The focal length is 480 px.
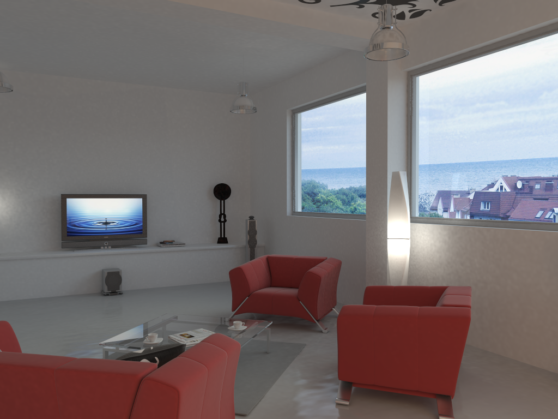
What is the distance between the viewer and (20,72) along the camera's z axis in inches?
301

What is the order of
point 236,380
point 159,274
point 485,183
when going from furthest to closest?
point 159,274 > point 485,183 > point 236,380

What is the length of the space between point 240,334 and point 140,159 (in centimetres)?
519

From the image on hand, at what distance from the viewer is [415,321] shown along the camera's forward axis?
10.9 feet

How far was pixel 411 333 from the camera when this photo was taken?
3.36 m

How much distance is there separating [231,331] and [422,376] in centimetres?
173

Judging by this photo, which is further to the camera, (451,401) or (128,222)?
(128,222)

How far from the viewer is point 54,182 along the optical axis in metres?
7.91

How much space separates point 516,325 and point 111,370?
3.74 metres

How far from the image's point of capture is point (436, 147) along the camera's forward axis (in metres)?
5.43

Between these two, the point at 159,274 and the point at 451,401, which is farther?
the point at 159,274

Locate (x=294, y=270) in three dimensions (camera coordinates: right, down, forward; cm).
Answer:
(20, 78, 613)

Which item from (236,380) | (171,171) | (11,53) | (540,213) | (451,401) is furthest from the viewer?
(171,171)

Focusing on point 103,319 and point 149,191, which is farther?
point 149,191

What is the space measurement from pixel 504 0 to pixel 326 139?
3.32m

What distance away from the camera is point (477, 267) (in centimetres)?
481

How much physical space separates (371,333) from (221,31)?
13.4 feet

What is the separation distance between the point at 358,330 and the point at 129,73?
603 cm

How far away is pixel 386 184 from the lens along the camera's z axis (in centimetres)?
569

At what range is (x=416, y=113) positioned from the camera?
5.70 m

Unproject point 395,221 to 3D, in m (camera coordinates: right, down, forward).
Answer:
(1.26, 0.13, 5.21)

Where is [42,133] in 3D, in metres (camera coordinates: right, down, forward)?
(-3.83, -1.23, 7.81)

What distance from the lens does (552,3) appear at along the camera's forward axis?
410 centimetres
